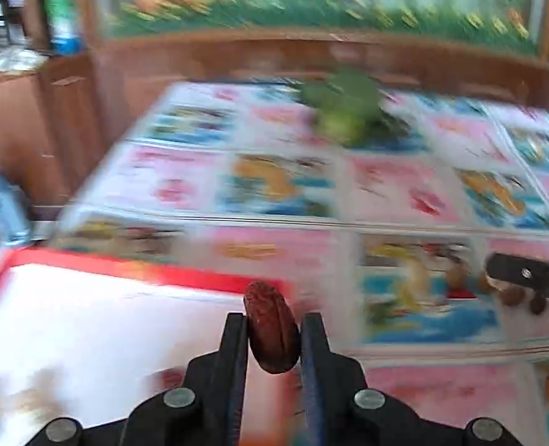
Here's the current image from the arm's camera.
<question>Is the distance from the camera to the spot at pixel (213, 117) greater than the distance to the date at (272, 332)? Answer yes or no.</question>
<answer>yes</answer>
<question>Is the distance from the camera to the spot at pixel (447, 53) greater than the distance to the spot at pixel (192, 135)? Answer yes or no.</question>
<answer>yes</answer>
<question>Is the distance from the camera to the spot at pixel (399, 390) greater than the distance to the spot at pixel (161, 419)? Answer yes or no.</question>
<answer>yes</answer>
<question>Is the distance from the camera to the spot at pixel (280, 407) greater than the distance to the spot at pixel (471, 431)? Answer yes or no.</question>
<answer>yes</answer>
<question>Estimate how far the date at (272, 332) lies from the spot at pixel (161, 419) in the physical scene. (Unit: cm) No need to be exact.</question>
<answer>5 centimetres</answer>
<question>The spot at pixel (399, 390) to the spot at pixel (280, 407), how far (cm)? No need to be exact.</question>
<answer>8 centimetres</answer>
